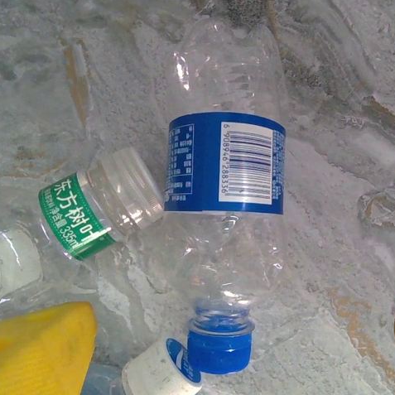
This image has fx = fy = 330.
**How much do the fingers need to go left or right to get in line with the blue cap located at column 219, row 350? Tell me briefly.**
About 1.0 cm left.

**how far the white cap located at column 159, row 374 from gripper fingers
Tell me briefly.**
7.2 cm from the fingertips.

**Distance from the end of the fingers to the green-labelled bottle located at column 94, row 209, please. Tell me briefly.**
8.9 cm, roughly.

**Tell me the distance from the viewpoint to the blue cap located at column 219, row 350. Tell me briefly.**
I'd estimate 14.2 cm.

